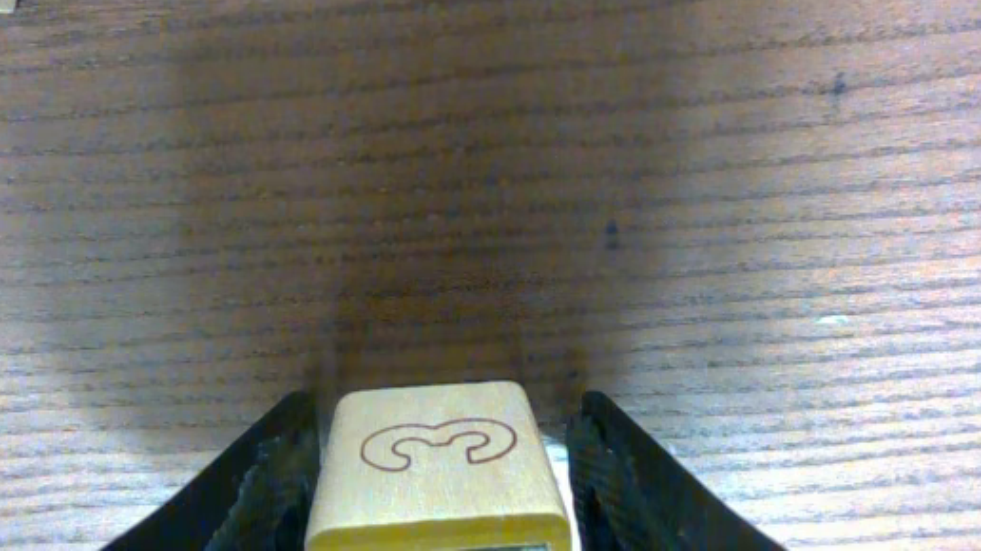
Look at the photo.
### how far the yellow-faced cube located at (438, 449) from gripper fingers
About 1.7 centimeters straight-line.

